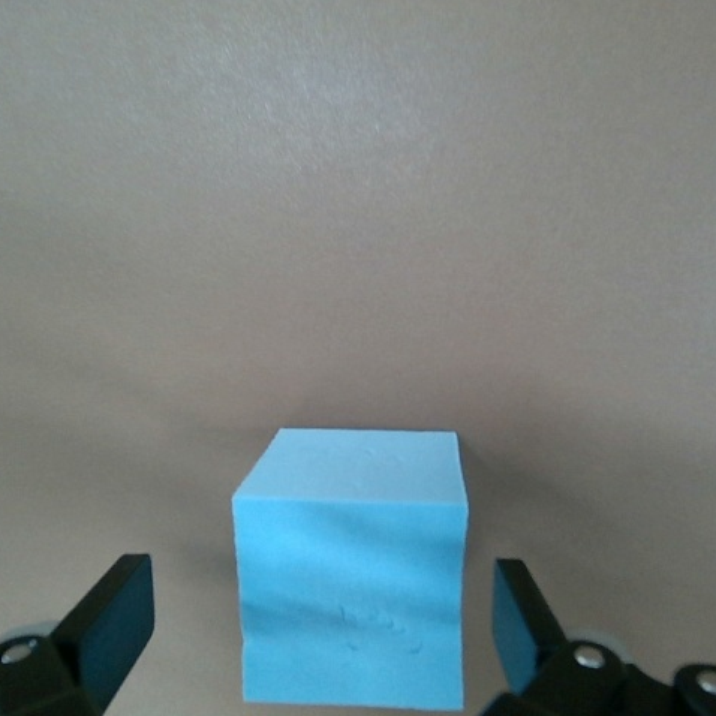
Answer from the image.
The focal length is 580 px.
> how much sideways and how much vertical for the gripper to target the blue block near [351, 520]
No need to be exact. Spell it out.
zero inches right, one inch up
